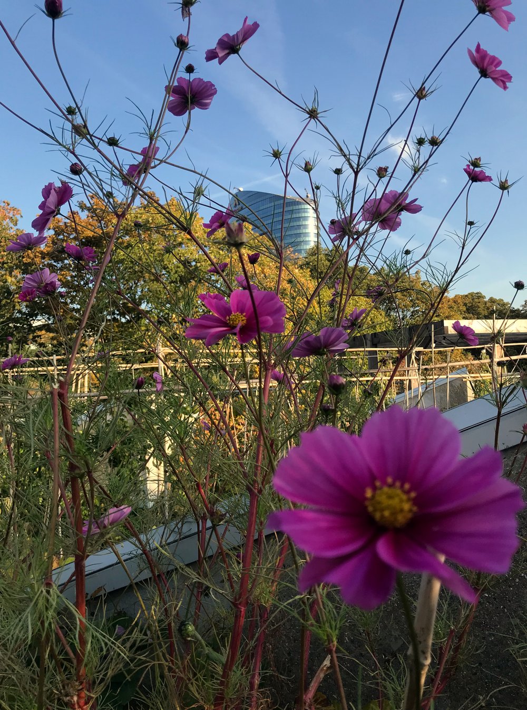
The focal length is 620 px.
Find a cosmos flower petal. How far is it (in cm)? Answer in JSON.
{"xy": [327, 529], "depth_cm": 19.4}
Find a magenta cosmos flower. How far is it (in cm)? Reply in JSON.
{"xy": [237, 316], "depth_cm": 40.3}
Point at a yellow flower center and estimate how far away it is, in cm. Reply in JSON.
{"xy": [391, 503], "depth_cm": 19.9}
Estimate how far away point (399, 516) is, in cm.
19.7
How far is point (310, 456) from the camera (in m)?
0.200
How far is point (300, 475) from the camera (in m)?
0.201
